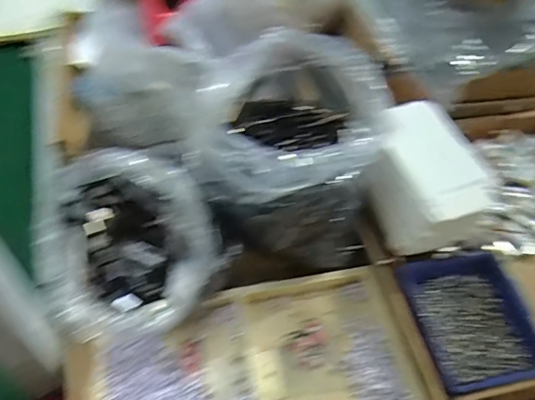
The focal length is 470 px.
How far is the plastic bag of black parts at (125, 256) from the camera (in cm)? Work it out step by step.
Edge pixels: (35, 246), (241, 246)
Actual size ≈ 22.7 cm
Size in the image = 241 − 35 = 206 px
Depth = focal length × actual size ÷ size in the image = 470 × 22.7 ÷ 206 = 51.8 cm
